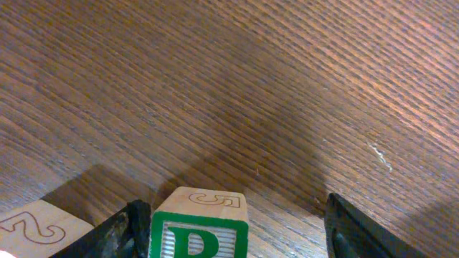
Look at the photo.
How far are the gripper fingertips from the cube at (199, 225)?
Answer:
around 0.8 in
